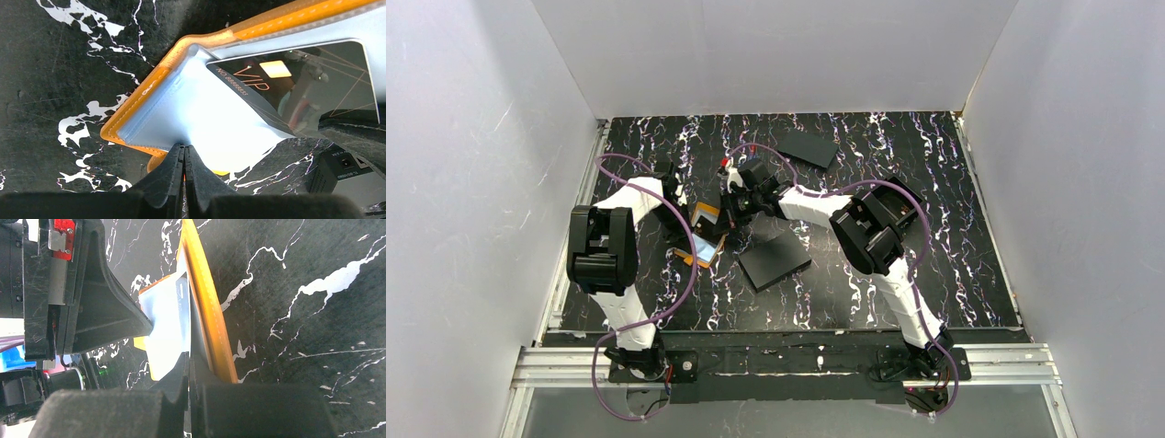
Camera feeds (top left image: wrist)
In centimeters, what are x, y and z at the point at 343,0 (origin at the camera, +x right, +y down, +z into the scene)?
(4.2, -3.0, 7.1)

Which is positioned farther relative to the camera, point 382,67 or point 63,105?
point 63,105

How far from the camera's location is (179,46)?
0.10 m

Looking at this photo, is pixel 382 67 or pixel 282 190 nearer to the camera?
pixel 382 67

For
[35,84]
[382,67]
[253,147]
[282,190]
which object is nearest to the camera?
[382,67]

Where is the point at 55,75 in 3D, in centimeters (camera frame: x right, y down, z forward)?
(-5.8, -1.4, 10.4)

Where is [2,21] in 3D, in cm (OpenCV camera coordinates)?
(-6.5, -3.0, 8.5)

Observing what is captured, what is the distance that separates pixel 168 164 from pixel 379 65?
84 mm

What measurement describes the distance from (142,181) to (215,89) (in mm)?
53

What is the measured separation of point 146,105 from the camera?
0.12 m

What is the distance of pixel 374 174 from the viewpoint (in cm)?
19.1

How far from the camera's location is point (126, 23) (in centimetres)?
9.3

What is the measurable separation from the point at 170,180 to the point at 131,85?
50 millimetres

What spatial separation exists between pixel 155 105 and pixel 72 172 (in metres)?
0.09

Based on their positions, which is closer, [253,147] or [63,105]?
[63,105]

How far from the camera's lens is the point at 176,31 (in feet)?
0.33

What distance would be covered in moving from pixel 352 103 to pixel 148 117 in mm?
90

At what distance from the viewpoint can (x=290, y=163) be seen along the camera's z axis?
0.684 ft

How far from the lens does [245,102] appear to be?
0.414 ft

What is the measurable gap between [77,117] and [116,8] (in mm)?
62

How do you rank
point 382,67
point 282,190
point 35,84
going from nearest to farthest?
point 382,67 < point 35,84 < point 282,190

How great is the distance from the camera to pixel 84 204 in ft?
0.10

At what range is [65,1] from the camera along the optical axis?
0.08m
